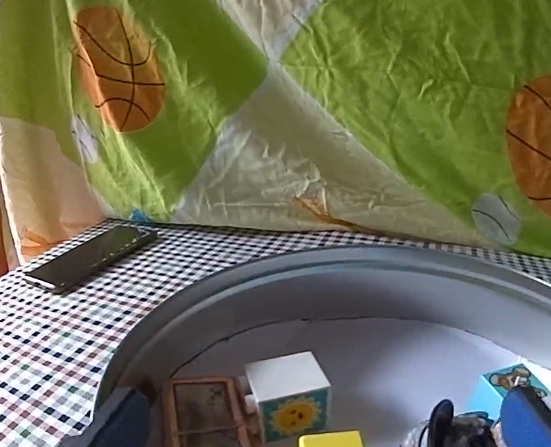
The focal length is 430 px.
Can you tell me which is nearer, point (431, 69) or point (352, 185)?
point (431, 69)

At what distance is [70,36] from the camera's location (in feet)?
1.54

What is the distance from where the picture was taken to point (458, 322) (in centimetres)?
28.3

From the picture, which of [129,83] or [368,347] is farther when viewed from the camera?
[129,83]

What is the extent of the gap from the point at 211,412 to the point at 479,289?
0.19 meters

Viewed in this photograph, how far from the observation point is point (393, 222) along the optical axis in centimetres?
47.2

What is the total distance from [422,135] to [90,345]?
14.36 inches

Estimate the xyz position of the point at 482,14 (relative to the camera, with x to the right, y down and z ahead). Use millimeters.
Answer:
(193, -211, 341)

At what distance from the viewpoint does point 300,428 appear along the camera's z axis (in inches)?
7.93

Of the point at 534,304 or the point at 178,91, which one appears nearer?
the point at 534,304

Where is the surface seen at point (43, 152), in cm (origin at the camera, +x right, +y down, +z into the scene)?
(-34.7, -11.3, 55.8)

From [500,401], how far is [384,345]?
0.11 m

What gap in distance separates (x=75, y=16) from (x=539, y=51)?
0.53 meters

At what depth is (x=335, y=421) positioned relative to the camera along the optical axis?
0.21 metres

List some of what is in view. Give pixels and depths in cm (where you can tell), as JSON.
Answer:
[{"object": "blue picture block", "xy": [505, 385]}, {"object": "dark phone", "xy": [90, 258], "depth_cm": 43.7}, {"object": "basketball-print sheet", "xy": [405, 26], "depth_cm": 37.2}, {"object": "round metal tray", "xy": [474, 262], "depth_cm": 26.4}, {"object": "white sun-print cube", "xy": [287, 396], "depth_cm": 19.3}]

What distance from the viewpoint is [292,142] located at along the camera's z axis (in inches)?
18.36

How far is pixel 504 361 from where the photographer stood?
0.25 meters

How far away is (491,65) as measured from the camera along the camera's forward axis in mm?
357
